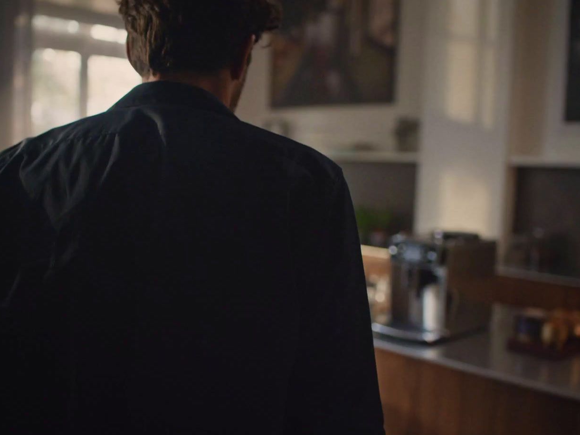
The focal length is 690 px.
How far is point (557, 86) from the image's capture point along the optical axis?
4.42m

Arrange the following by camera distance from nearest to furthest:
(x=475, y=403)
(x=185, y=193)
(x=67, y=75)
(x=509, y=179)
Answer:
(x=185, y=193), (x=475, y=403), (x=67, y=75), (x=509, y=179)

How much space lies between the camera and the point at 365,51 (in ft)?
17.7

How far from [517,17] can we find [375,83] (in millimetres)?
1220

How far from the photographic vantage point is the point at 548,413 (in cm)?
210

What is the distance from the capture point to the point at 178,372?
914 mm

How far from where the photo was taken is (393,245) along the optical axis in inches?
103

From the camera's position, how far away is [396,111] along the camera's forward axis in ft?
17.2

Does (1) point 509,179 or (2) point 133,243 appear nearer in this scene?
(2) point 133,243

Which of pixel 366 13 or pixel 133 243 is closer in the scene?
pixel 133 243

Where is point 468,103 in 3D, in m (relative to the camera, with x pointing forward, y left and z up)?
(4.65, -1.20, 0.76)

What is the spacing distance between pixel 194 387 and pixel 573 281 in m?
3.57

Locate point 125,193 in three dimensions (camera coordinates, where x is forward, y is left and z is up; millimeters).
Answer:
(923, 220, 33)

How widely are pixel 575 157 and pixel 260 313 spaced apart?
392cm

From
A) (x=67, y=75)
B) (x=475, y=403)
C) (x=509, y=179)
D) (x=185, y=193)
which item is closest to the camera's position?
(x=185, y=193)

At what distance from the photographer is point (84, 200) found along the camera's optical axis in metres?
0.93

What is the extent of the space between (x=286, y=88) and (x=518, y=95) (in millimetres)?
2083

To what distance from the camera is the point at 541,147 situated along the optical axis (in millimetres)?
4534

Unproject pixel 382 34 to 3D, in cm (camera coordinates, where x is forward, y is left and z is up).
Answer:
(530, -71, 139)

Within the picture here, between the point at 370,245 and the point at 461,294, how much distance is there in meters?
2.59

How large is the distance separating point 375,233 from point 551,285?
4.72 feet

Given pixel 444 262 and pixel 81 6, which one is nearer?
pixel 444 262

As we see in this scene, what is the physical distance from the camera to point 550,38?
4.46 m
